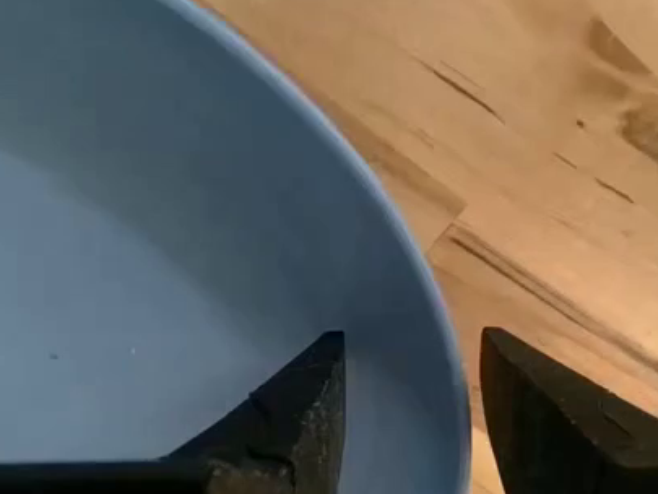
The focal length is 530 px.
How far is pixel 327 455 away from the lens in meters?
0.076

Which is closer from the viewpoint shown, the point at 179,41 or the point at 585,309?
the point at 179,41

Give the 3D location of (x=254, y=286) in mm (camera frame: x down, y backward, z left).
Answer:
(9, -117, 16)

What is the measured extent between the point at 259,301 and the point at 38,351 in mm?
50

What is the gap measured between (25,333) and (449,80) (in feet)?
0.344

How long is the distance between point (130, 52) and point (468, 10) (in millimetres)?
63

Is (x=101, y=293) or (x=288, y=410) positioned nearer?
(x=288, y=410)

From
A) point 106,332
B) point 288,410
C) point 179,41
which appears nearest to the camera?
point 288,410

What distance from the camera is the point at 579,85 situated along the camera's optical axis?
0.347 ft

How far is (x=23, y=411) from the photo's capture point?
123 mm

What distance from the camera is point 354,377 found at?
12.2 cm

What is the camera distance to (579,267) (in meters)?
0.120

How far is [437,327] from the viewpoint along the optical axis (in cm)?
11.5

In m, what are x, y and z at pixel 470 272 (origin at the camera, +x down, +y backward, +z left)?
(0.006, -0.120, -0.033)

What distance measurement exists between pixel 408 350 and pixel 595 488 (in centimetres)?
6.0

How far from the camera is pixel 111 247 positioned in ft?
0.375

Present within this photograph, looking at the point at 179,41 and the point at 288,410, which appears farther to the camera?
the point at 179,41

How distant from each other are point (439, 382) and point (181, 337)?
59mm

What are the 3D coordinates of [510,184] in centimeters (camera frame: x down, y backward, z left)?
(-1.4, -11.3, -4.0)

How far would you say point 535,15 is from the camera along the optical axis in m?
0.101

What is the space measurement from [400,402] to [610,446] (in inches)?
2.64

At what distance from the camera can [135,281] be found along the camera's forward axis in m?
0.117

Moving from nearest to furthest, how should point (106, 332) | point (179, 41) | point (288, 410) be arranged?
point (288, 410), point (179, 41), point (106, 332)
